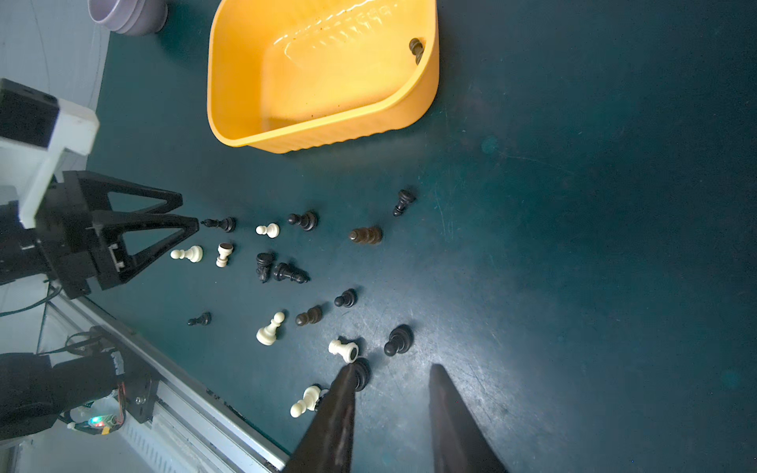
The small brown pawn at x=361, y=235 won't move. To reach it, does the cream-white pawn at x=306, y=405 go up or down in the image? Up.
Is the dark pawn at x=400, y=337 more than 88 millimetres from the gripper's fingertips in a straight line? Yep.
Which direction should the gripper move sideways to give the small brown pawn at x=361, y=235 a wide berth? Right.
